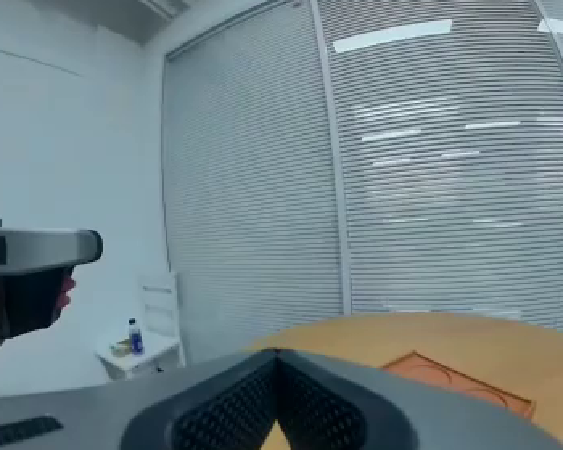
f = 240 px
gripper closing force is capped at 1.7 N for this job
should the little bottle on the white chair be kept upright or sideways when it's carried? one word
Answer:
upright
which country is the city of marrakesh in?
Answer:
marrakesh is in morocco.
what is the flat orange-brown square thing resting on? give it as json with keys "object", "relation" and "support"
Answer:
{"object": "flat orange-brown square thing", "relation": "on", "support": "table"}
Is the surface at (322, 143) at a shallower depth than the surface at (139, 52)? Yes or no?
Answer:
Yes
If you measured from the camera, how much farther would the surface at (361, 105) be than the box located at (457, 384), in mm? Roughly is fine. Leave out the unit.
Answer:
690
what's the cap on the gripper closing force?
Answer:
1.7 N
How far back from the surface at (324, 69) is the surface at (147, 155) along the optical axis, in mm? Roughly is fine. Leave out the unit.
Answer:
551
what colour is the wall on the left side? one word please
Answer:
white
